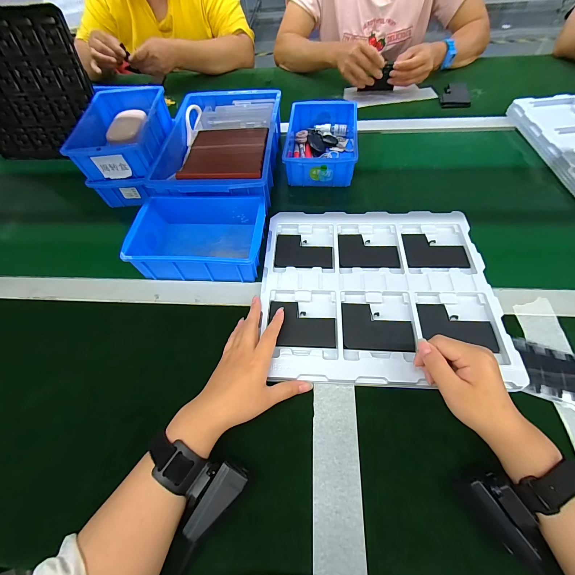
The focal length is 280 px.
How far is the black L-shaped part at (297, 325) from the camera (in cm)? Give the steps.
Edge pixels: (268, 319), (335, 321)
True span ~ 9.2 cm
Span in the image = sqrt((335 - 268)**2 + (321 - 319)**2) = 67 px
Distance from the camera = focal length * true span / span in the image = 280 * 9.2 / 67 = 38.4 cm
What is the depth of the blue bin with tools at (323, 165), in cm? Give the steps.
Edge pixels: (321, 100), (321, 187)
True span ~ 17.7 cm
Span in the image = 187 - 100 = 87 px
Distance from the camera = focal length * true span / span in the image = 280 * 17.7 / 87 = 57.0 cm
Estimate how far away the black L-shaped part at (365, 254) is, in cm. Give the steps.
Edge pixels: (338, 252), (398, 252)
True span ~ 9.3 cm
Span in the image = 398 - 338 = 60 px
Distance from the camera = focal length * true span / span in the image = 280 * 9.3 / 60 = 43.4 cm
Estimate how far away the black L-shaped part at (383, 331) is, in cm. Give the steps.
Edge pixels: (342, 326), (412, 329)
True span ~ 9.5 cm
Span in the image = sqrt((412 - 342)**2 + (329 - 326)**2) = 70 px
Distance from the camera = focal length * true span / span in the image = 280 * 9.5 / 70 = 38.0 cm
